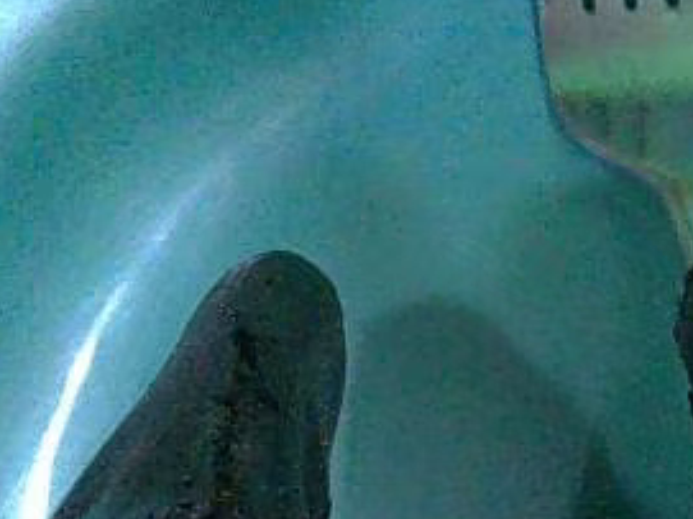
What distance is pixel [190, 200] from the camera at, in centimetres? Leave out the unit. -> 12
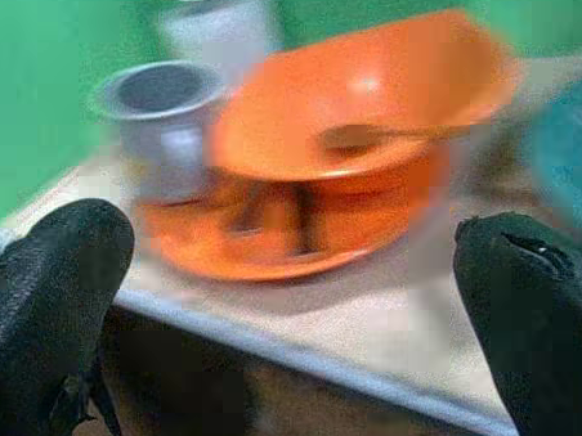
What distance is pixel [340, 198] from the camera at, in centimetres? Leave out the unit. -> 32
